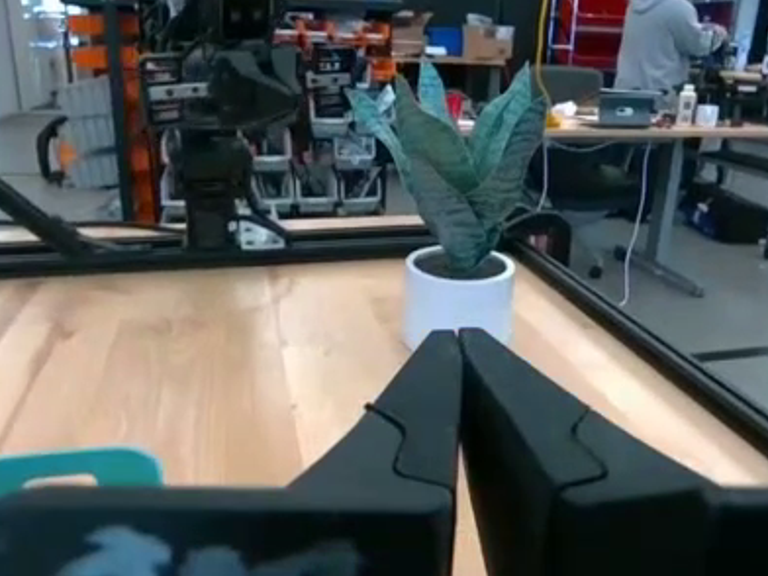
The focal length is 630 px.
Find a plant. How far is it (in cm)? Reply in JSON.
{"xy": [461, 175], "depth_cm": 47.6}
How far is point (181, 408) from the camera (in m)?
0.450
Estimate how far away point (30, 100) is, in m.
4.940
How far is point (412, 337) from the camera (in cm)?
54.6
